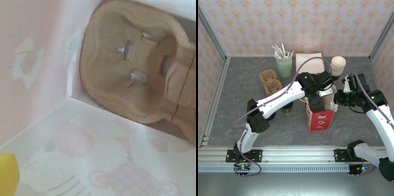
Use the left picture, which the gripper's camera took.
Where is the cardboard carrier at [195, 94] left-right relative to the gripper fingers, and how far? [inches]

2.3 inches right.

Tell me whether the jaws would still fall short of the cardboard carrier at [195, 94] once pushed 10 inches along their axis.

No.

